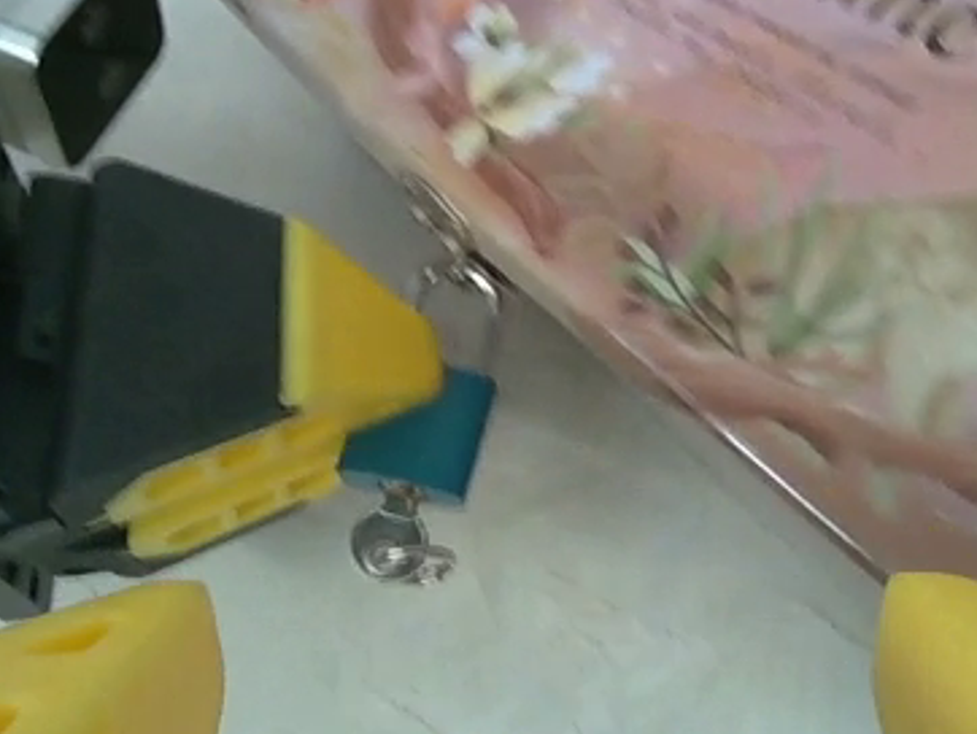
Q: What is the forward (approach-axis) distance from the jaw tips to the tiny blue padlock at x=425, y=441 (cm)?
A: Close to 10.4 cm.
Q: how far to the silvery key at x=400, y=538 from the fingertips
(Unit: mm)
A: Approximately 167 mm.
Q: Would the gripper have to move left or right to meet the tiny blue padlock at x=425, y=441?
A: Left, no doubt.
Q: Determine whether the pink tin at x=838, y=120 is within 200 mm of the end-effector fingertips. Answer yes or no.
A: Yes.
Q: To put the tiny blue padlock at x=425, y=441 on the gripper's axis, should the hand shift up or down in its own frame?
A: Move down.
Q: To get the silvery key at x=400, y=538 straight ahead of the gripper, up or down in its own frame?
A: It's down.
